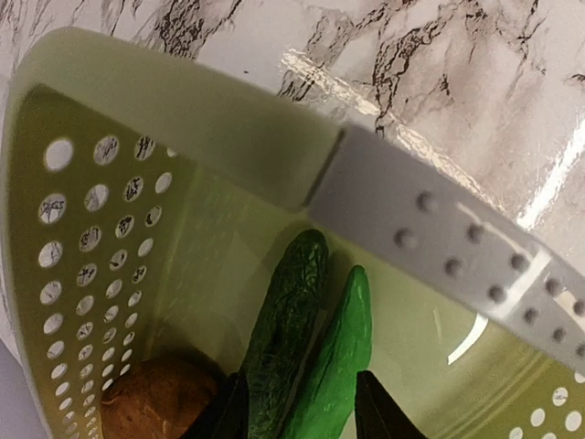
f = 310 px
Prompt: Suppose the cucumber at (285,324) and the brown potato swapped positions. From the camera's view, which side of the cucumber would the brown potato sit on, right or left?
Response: right

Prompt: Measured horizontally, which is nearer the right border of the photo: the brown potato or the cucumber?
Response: the cucumber

